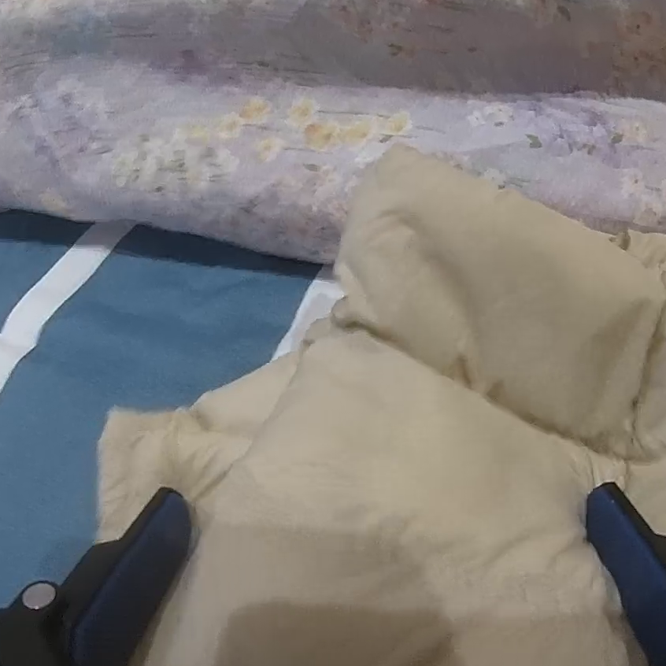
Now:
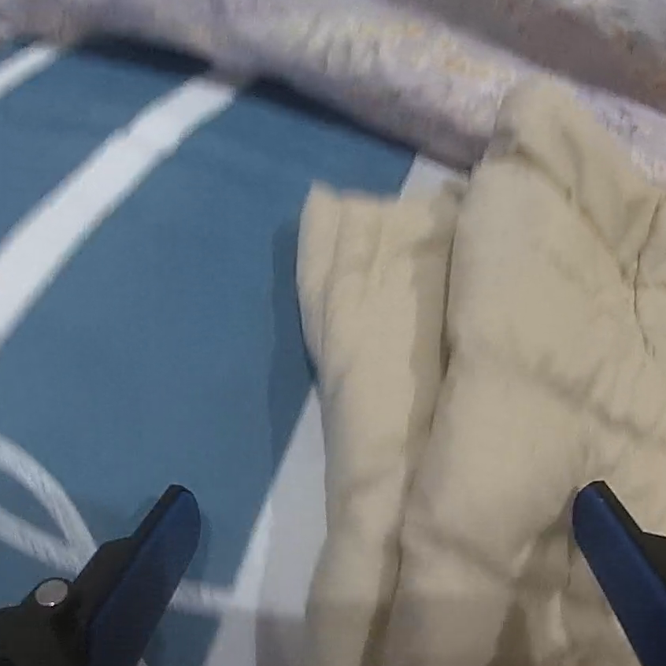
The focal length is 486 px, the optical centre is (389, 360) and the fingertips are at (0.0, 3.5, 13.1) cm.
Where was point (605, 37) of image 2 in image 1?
[518, 10]
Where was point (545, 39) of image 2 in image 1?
[435, 48]
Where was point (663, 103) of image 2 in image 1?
[653, 82]
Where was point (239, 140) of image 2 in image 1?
[98, 317]
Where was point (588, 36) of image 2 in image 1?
[492, 19]
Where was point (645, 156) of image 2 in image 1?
[644, 179]
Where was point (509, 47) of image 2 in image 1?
[390, 81]
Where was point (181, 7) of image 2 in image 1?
[26, 172]
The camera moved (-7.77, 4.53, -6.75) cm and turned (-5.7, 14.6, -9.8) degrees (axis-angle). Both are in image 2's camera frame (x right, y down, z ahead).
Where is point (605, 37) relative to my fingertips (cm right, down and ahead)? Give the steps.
Match in image 1: (518, 10)
Lens distortion: too large to triangulate
Estimated depth: about 18.4 cm
Right of the camera: about 10.8 cm
Down from the camera: about -16.0 cm
Offset = (right, down, depth) - fingertips = (10.8, -16.0, 18.4) - (0.0, 3.5, 13.1) = (10.8, -19.5, 5.3) cm
Would closing now pinch that exact spot? no
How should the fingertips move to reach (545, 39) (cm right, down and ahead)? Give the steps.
Match in image 1: (435, 48)
Lens distortion: too large to triangulate
Estimated depth: about 19.1 cm
Right of the camera: about 7.7 cm
Down from the camera: about -15.7 cm
Offset = (right, down, depth) - fingertips = (7.7, -15.7, 19.1) - (0.0, 3.5, 13.1) = (7.7, -19.2, 6.0) cm
Would closing now pinch that exact spot? no
